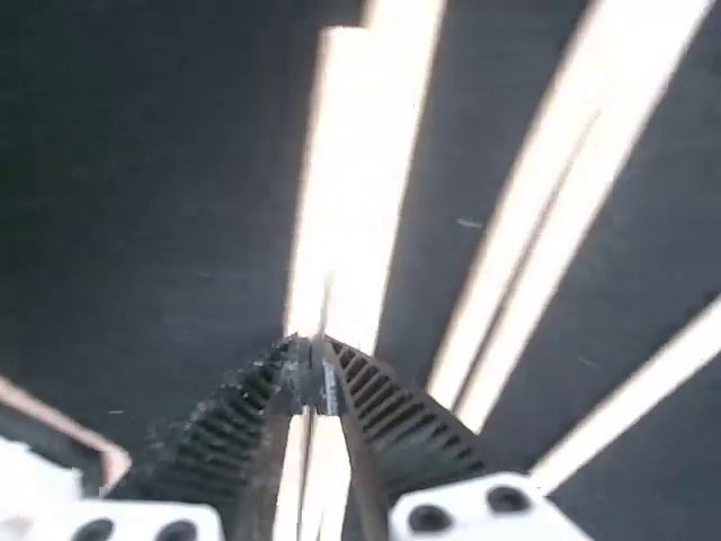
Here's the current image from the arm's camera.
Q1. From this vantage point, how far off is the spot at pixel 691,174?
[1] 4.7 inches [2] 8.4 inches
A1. 1

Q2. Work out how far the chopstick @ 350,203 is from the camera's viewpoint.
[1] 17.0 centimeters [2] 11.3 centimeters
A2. 2

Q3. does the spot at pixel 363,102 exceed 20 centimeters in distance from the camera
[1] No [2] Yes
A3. 1

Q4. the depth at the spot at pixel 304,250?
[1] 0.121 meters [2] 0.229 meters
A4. 1

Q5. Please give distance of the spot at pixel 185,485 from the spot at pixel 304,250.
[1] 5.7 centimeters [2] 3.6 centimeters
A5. 1

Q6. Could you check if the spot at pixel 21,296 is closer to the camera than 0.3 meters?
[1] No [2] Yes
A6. 2

